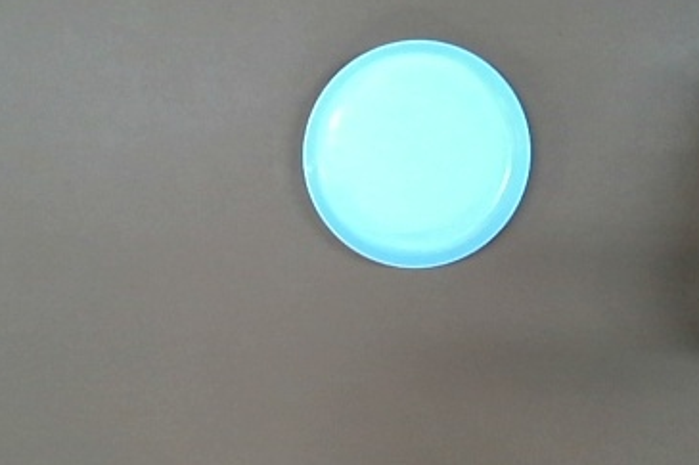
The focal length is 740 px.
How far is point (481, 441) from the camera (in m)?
0.66
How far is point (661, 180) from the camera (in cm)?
61.7
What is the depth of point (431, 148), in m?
0.62
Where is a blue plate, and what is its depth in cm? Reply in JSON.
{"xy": [416, 138], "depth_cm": 61.5}
